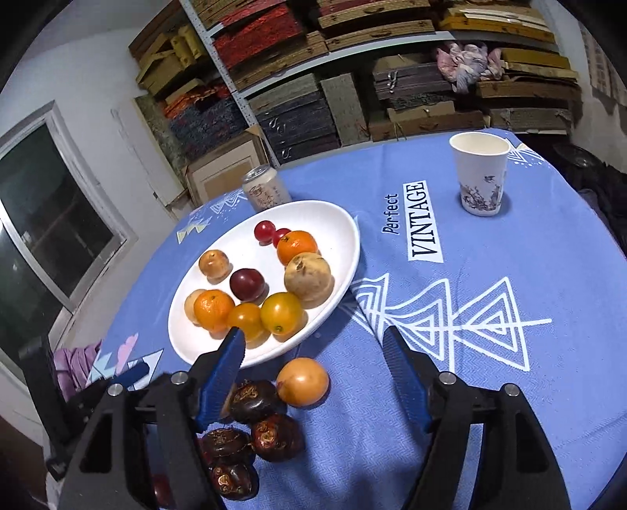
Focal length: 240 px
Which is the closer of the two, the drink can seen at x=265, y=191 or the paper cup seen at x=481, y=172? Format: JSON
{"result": "paper cup"}
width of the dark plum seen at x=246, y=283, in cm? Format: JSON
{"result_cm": 4}
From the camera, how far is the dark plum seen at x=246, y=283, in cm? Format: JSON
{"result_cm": 24}
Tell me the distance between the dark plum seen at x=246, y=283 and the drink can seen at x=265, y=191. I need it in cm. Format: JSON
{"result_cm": 17}
